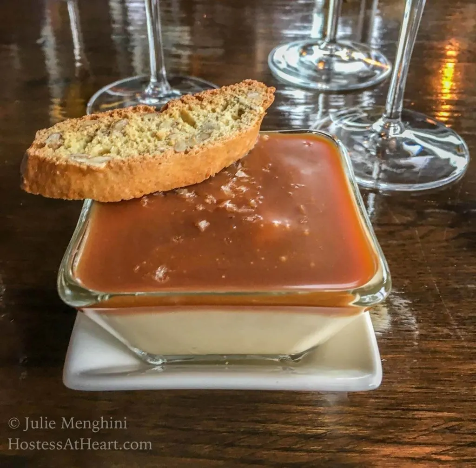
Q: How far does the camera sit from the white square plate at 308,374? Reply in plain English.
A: Along the camera's viewing axis, the white square plate at 308,374 is 21.2cm out.
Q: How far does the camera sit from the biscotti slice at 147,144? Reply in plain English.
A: Along the camera's viewing axis, the biscotti slice at 147,144 is 24.3cm out.
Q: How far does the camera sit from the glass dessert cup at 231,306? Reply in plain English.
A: Along the camera's viewing axis, the glass dessert cup at 231,306 is 20.2cm out.
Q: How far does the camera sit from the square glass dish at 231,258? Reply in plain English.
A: Along the camera's viewing axis, the square glass dish at 231,258 is 20.9cm out.
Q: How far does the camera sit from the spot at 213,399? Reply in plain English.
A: Along the camera's viewing axis, the spot at 213,399 is 21.9cm out.
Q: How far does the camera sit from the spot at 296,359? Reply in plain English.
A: Along the camera's viewing axis, the spot at 296,359 is 22.2cm out.
